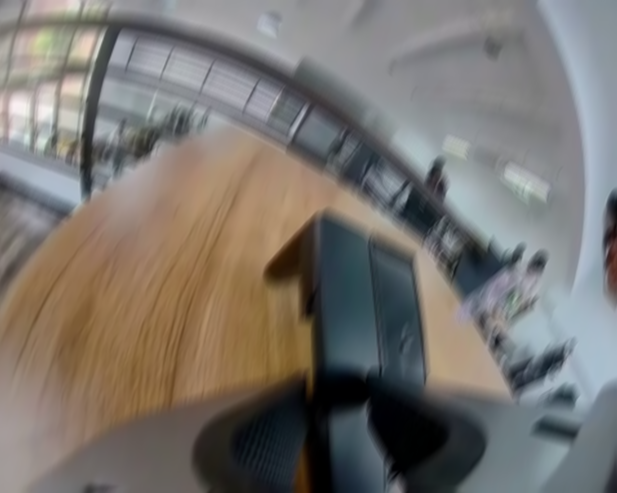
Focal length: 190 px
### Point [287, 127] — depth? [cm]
554 centimeters

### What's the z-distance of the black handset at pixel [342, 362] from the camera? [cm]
9 centimeters

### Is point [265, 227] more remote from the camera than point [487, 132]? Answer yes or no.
no

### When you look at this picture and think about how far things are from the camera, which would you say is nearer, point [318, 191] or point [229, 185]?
point [229, 185]

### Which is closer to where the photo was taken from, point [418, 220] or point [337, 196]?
point [337, 196]

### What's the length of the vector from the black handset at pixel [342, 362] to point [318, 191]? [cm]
44 centimeters

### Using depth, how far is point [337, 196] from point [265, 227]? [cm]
35 centimeters

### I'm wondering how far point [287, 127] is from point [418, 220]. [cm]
515 centimeters

